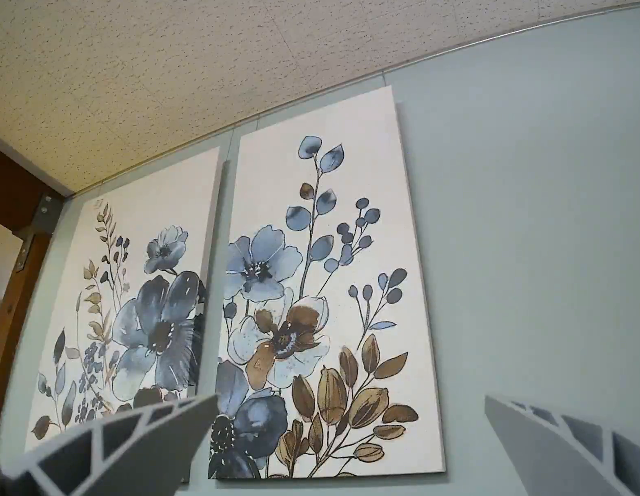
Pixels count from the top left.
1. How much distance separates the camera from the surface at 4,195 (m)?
Approximately 1.879 meters.
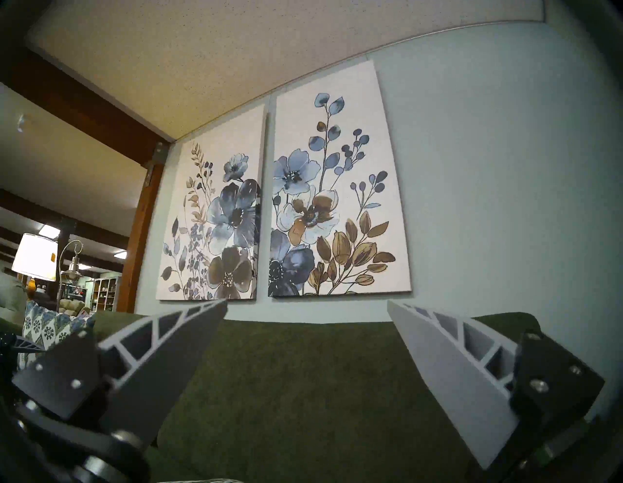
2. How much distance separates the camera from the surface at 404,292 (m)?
Approximately 0.843 meters.
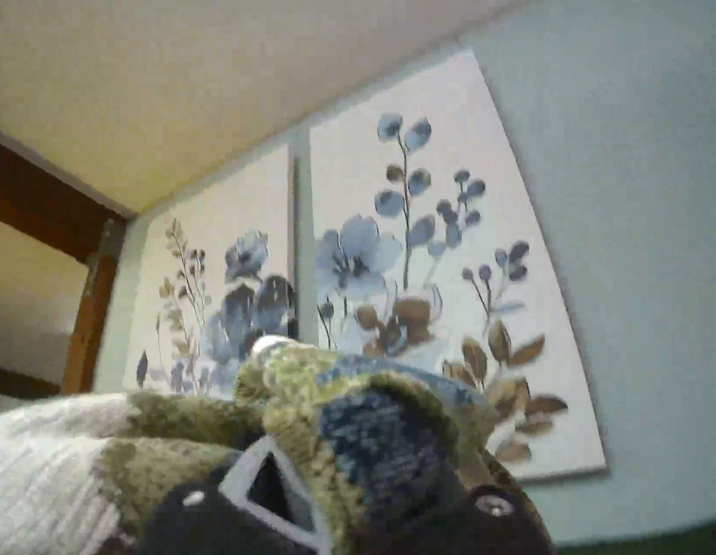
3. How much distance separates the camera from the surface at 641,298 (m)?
Approximately 0.818 meters.
